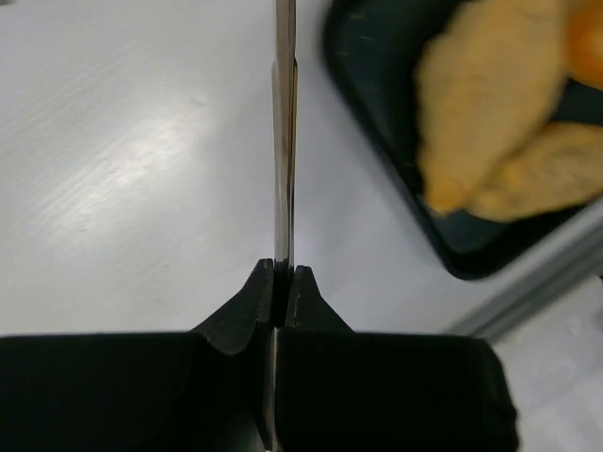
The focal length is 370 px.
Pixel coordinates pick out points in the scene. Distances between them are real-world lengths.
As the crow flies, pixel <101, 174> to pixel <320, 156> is 0.14 m.
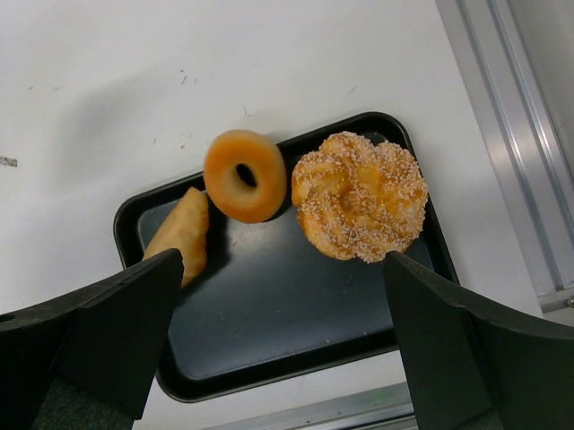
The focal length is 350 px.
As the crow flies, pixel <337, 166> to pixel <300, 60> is 0.16 m.
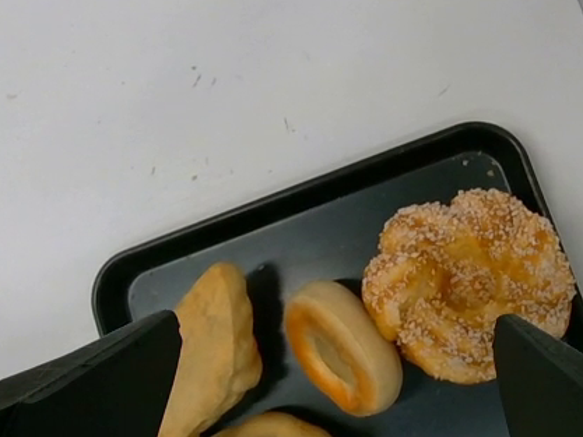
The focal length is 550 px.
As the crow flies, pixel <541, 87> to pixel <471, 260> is 0.15 m.
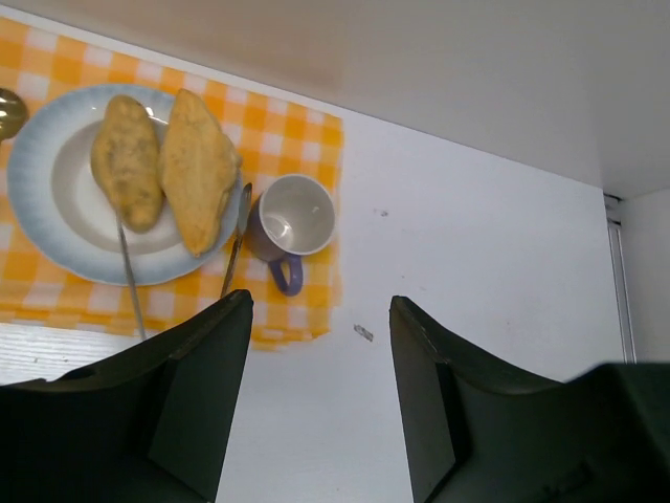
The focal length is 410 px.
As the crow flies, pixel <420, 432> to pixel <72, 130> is 0.42 m.
